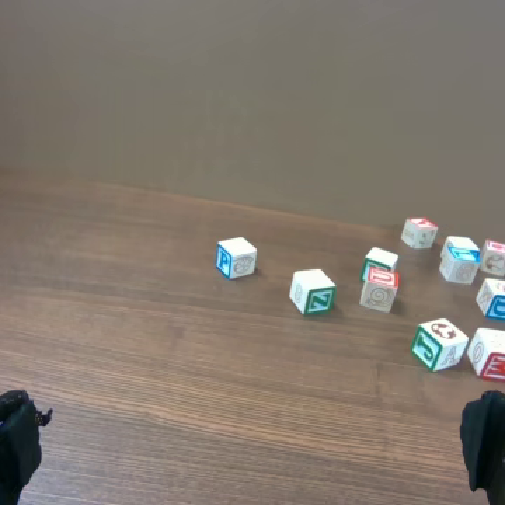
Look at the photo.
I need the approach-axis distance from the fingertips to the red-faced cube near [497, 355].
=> 22.7 centimetres
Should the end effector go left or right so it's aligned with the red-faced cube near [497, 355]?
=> right
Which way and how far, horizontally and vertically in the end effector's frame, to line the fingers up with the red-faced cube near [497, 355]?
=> right 19.5 centimetres, down 16.6 centimetres
